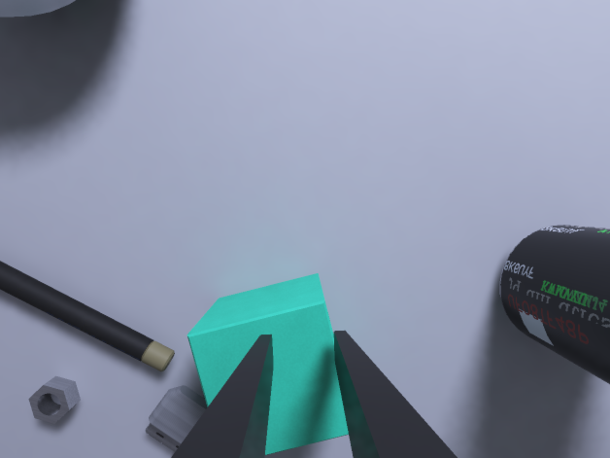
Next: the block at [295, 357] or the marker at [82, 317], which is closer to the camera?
The block.

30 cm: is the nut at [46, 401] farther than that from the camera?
No.

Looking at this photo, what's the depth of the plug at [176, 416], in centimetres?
About 19.2 cm.

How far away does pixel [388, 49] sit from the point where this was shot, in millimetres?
About 189 mm.

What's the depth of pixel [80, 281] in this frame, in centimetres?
About 19.6 cm.

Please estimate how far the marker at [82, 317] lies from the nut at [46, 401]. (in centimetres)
About 5.6 cm.

